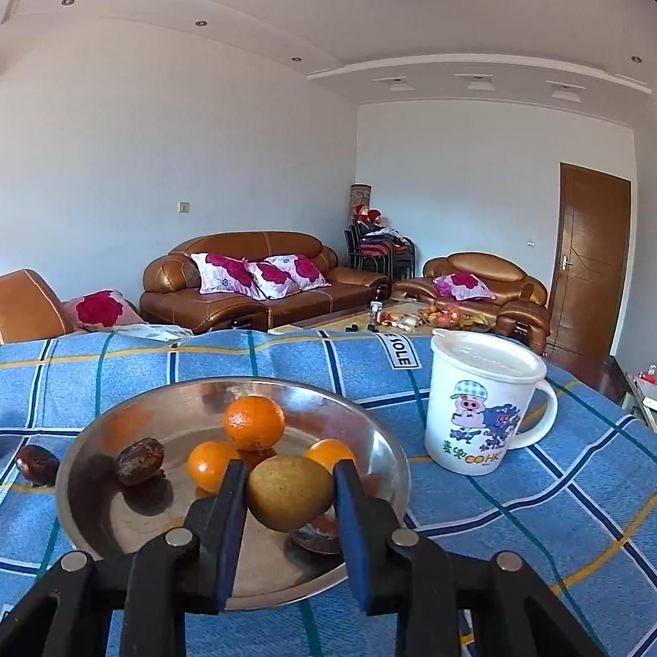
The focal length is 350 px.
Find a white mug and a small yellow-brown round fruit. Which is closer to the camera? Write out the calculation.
White mug: at (486, 378), depth ≈ 21.5 cm
Small yellow-brown round fruit: at (291, 490), depth ≈ 10.5 cm
Compare the depths: 10.5 < 21.5
Closer: small yellow-brown round fruit
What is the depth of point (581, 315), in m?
2.867
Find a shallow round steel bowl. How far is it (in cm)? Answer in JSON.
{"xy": [106, 518], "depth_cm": 19.8}
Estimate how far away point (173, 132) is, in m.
2.235
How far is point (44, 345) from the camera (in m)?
0.327
